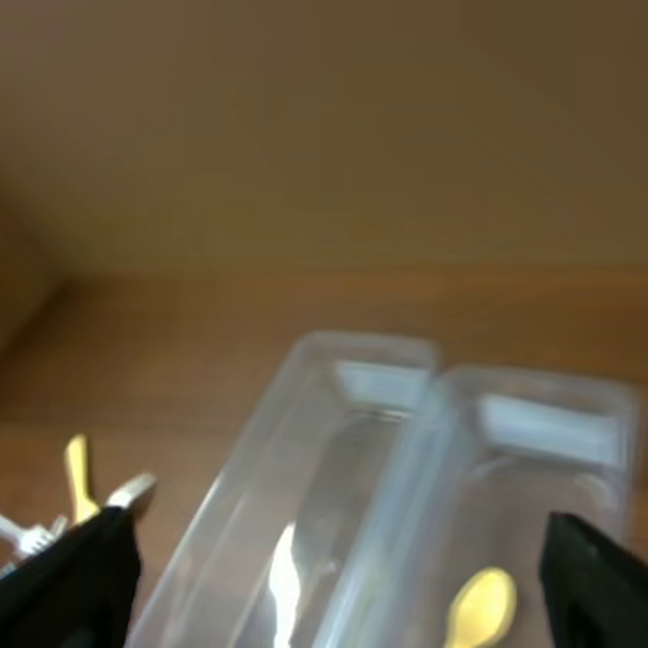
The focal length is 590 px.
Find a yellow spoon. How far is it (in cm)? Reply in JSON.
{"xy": [481, 611], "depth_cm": 38.1}
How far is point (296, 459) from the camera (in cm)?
49.9
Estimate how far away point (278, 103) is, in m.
0.551
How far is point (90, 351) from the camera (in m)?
0.782
